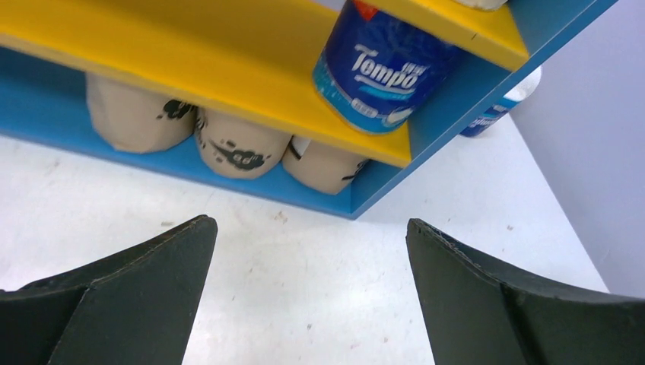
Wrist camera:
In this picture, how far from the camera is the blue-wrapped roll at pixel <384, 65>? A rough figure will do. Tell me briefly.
The depth is 10 inches.
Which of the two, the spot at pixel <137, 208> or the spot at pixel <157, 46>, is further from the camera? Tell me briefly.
The more distant is the spot at pixel <137, 208>.
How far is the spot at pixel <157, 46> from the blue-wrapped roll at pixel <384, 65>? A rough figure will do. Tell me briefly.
Around 7 inches, point to point.
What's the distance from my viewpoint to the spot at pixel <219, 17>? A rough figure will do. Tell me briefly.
12 inches or so.
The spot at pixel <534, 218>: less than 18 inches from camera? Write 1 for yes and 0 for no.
0
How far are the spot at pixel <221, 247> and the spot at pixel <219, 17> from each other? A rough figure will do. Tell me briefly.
Estimated: 9 inches.
